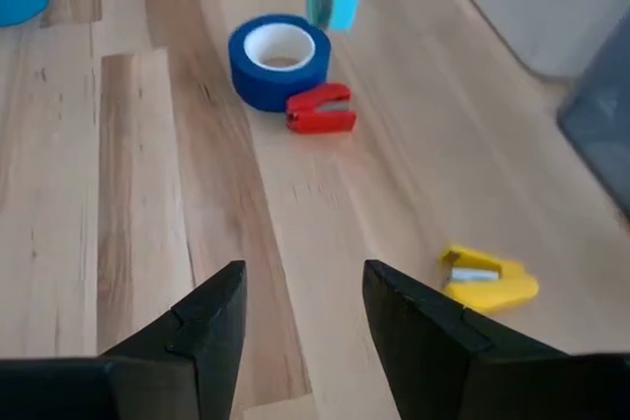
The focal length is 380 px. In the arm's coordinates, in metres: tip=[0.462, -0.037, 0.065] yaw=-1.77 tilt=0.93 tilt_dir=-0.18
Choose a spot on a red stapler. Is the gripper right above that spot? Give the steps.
Red stapler: at (320, 106)
Going straight down, the gripper lands at: (304, 335)
Offset right in the picture ≈ 0.013 m
Offset up in the picture ≈ 0.122 m
Picture right, in the arm's axes = (cos(yaw), sin(yaw)) = (cos(-1.77), sin(-1.77)) = (-0.198, -0.980)
Picture up, in the arm's axes = (-sin(yaw), cos(yaw)) = (0.980, -0.198)
Move = offset right * picture right + offset up * picture up = 0.013 * (-0.198, -0.980) + 0.122 * (0.980, -0.198) = (0.117, -0.037) m
New position = tip + move = (0.462, -0.037) + (0.117, -0.037) = (0.579, -0.074) m
Distance to move = sqrt(0.117^2 + (-0.037)^2) = 0.123 m
Lined up (within 0.02 m)? 0.123 >= 0.02, so no
